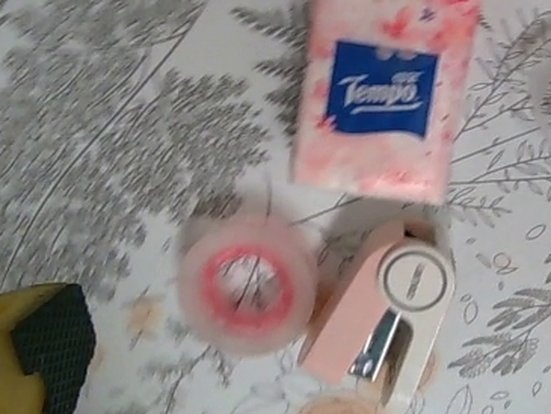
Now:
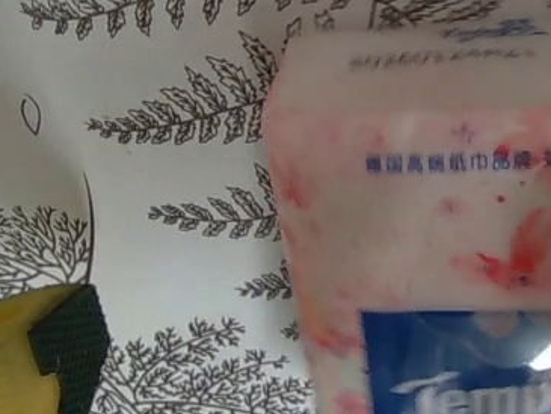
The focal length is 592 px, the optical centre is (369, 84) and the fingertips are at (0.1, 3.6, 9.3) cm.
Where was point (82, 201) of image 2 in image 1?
out of view
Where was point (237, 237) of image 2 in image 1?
[268, 34]
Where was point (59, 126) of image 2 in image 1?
out of view
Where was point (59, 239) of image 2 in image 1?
[183, 8]
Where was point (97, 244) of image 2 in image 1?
[200, 16]
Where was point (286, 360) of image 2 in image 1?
[260, 112]
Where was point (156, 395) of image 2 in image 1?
[183, 115]
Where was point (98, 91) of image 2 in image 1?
out of view
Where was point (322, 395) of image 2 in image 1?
[307, 83]
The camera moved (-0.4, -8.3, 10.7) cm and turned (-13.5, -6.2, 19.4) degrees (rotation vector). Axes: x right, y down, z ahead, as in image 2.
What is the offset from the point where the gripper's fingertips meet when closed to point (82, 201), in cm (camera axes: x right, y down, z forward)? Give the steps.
Same point in image 1: out of view, so can't triangulate
Estimated depth ≈ 10.0 cm
Right of the camera = (x - centre x) × depth / focal length = (82 - 369) × 10.0 / 592 = -4.8 cm
Down from the camera = (y - centre y) × depth / focal length = (201 - 84) × 10.0 / 592 = 2.0 cm
Offset = (right, down, depth) - fingertips = (-4.8, 2.0, 10.0) - (0.1, 3.6, 9.3) = (-4.9, -1.6, 0.7) cm
If I closed now, would that point be between the fingertips? maybe
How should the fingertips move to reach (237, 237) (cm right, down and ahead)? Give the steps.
Same point in image 1: (268, 34)
Lens distortion: small
With the camera's turn undone = (268, 34) rotated by (13.5, 6.2, -19.4) degrees = (294, -80)
Parallax in y = -80 - 237 = -317 px
Pixels from centre = -80 - 84 = -164 px
Depth = (focal length × move down - pixels from centre × move ahead) / parallax = (592 × (-8.3) - (-164) × 10.7) / (-317) = (-4913.6 - (-1754.8)) / (-317) = -3158.8 / (-317) = 10.0 cm
Right of the camera = (x - centre x) × depth / focal length = (237 - 369) × 10.0 / 592 = -2.2 cm
Down from the camera = (y - centre y) × depth / focal length = (237 - 84) × 10.0 / 592 = 2.6 cm
Offset = (right, down, depth) - fingertips = (-2.2, 2.6, 10.0) - (0.1, 3.6, 9.3) = (-2.3, -1.0, 0.7) cm
If I closed now, would that point be between the fingertips? maybe
